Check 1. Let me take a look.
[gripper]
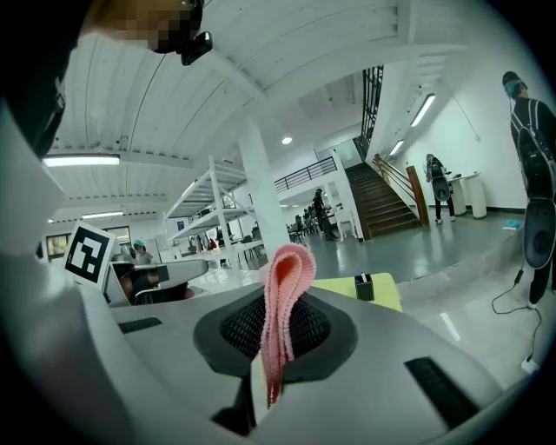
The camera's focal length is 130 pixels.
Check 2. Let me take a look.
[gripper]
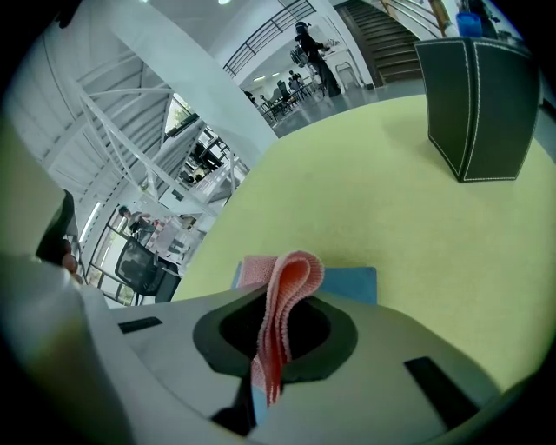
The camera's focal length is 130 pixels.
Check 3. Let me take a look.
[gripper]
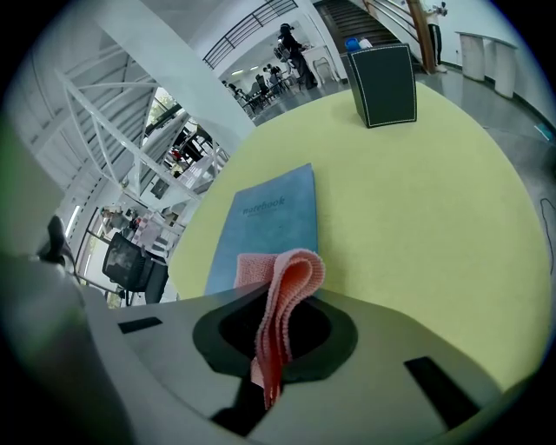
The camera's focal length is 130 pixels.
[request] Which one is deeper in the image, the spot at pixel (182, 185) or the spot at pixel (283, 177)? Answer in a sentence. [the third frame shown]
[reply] The spot at pixel (182, 185) is further away.
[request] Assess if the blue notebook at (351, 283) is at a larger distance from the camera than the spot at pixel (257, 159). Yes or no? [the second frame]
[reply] No.
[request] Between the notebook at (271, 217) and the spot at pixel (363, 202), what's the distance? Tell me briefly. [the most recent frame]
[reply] About 0.3 feet apart.
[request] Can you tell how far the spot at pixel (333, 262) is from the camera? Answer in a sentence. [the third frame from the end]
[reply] The spot at pixel (333, 262) sits about 7.2 feet away.
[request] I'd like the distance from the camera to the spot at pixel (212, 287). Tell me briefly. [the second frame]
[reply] Maybe 0.6 feet.
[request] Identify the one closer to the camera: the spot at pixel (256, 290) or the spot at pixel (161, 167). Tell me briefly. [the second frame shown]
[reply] Looks like the spot at pixel (256, 290).
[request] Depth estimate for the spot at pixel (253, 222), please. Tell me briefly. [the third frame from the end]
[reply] Roughly 21.0 feet from the viewpoint.
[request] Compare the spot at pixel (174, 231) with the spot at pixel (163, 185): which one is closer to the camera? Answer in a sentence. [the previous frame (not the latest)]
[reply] It looks like the spot at pixel (163, 185) is nearer.
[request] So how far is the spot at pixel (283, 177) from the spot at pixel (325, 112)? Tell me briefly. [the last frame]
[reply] Approximately 0.8 feet.
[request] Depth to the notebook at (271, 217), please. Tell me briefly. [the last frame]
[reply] 0.5 feet from the camera.
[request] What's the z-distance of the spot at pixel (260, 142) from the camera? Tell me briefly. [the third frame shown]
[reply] Approximately 1.2 feet.
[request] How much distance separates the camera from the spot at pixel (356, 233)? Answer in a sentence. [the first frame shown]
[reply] It's roughly 9.8 feet from the lens.
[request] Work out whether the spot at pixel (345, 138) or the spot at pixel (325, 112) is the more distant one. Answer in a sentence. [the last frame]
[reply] The spot at pixel (325, 112) is deeper.
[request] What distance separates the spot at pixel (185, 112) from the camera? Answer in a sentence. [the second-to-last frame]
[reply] I'd say 13.0 feet.
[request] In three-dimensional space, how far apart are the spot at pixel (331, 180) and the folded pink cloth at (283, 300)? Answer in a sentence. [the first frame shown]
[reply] It comes to 20.6 feet.
